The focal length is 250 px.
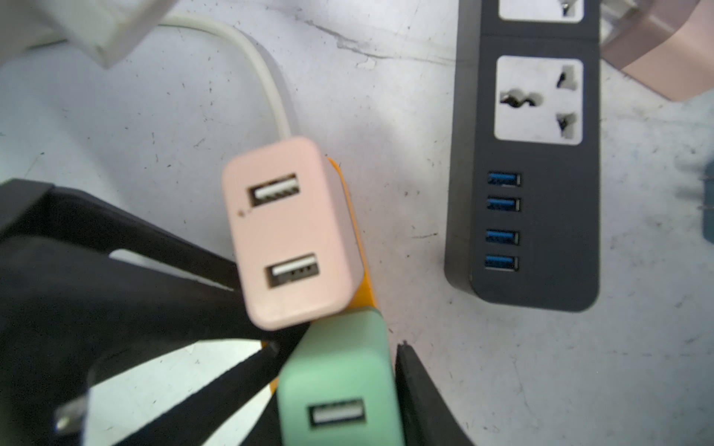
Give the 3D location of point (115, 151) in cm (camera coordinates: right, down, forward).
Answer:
(-13.8, -3.5, 14.6)

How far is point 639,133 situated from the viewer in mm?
129

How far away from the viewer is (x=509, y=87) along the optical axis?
0.341 feet

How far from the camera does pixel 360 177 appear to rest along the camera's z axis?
13.5 cm

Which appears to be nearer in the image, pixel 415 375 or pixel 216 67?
pixel 415 375

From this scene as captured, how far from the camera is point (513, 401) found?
0.121 m

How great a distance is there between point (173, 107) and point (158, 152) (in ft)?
0.085

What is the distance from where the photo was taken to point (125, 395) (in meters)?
0.133

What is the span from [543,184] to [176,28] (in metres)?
0.211

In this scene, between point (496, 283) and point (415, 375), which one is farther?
point (496, 283)

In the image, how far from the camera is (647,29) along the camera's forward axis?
11.1 centimetres

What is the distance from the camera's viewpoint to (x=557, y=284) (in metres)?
0.096

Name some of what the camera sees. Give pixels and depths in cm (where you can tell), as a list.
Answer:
- pink charger plug (289, 231): 5.8 cm
- mint-green charger plug (337, 385)
- worktop (115, 115): 14.8 cm
- black power strip (541, 231): 9.8 cm

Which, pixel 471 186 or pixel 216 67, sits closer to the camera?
pixel 471 186

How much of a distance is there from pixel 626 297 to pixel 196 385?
8.64 inches

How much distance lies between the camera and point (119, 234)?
0.281 ft

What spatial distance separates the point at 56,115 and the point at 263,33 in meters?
0.133

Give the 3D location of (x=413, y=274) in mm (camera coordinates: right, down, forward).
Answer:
(32, 29, 129)
